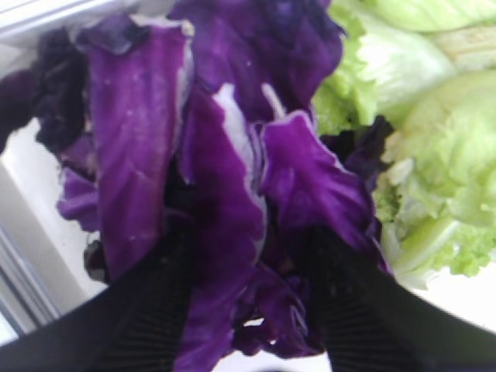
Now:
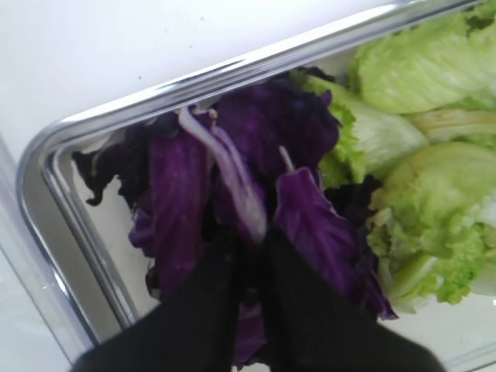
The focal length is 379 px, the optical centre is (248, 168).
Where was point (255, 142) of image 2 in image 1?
[224, 73]
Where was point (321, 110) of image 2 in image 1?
[316, 14]
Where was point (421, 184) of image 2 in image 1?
[453, 126]
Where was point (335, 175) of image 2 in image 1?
[332, 117]
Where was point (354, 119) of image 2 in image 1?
[364, 32]
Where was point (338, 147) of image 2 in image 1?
[339, 73]
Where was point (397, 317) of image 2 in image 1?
hidden
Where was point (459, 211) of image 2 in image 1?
out of view
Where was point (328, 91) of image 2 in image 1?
out of view
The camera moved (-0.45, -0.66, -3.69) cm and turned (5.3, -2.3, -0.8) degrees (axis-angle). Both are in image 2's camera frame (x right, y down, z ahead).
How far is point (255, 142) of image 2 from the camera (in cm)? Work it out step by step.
Match in image 1: (224, 73)
Lens distortion: small
With the camera's turn undone = (224, 73) rotated by (-5.3, 2.3, 0.8) degrees = (241, 109)
Parallax in y = 109 - 142 = -33 px
Pixels from centre = 109 - 168 = -59 px
Depth = (focal length · move down - pixels from centre · move ahead) / parallax = (379 · (-0.66) - (-59) · (-3.69)) / (-33) = (-250.14 - 217.71) / (-33) = -467.85 / (-33) = 14.2 cm
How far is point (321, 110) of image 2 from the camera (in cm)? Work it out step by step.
Match in image 1: (316, 14)
Lens distortion: small
With the camera's turn undone = (316, 14) rotated by (-5.3, 2.3, 0.8) degrees = (331, 53)
Parallax in y = 53 - 110 = -57 px
Pixels from centre = 53 - 168 = -115 px
Depth = (focal length · move down - pixels from centre · move ahead) / parallax = (379 · (-0.66) - (-115) · (-3.69)) / (-57) = (-250.14 - 424.35) / (-57) = -674.49 / (-57) = 11.8 cm
